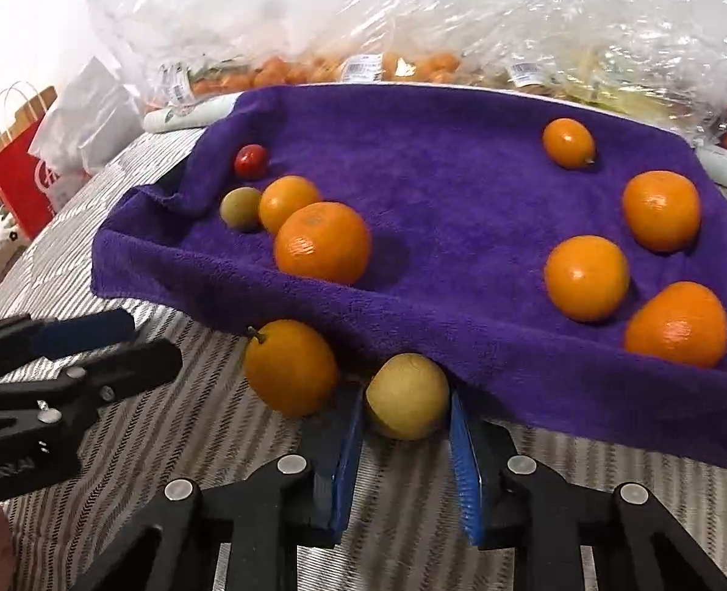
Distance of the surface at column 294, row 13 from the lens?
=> 33.5 centimeters
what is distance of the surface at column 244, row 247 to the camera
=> 19.6 centimeters
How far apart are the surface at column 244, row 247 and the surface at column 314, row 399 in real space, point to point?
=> 10.8 centimeters
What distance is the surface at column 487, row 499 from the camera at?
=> 6.8 centimeters
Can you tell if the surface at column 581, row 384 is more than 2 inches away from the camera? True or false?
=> True
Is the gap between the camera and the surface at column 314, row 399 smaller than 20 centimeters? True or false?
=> True
